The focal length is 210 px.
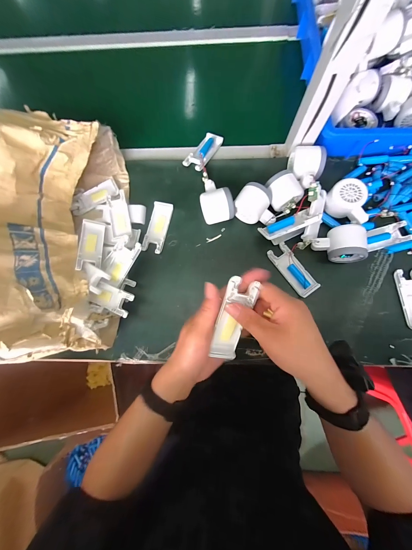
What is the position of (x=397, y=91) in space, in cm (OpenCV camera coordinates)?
(38.3, -36.7, 41.6)

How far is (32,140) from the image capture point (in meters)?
0.31

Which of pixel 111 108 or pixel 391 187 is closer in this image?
pixel 391 187

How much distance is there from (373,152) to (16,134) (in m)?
0.60

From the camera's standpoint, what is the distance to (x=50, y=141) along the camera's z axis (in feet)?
1.06

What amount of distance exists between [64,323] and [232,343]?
25.7cm

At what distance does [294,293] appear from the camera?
1.267 feet

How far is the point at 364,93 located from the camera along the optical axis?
16.81 inches

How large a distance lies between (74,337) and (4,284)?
0.12m

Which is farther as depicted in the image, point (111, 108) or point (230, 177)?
point (111, 108)

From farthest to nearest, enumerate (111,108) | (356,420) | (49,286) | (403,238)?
(111,108) > (403,238) > (49,286) > (356,420)

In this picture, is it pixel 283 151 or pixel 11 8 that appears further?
pixel 11 8

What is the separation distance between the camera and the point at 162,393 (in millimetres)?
263

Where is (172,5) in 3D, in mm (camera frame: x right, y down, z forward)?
(-121, -982, 758)

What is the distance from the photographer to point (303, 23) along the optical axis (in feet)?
1.53

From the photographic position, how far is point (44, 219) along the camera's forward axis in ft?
1.19

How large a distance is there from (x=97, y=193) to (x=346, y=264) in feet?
1.71

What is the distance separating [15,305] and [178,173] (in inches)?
14.34

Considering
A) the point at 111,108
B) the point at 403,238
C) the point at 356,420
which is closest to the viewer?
the point at 356,420

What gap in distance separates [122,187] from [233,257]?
0.918 feet

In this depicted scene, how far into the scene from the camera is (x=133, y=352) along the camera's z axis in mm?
375

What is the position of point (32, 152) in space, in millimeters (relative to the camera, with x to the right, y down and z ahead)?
(-267, -188, 319)

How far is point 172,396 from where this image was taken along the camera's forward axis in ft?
0.89
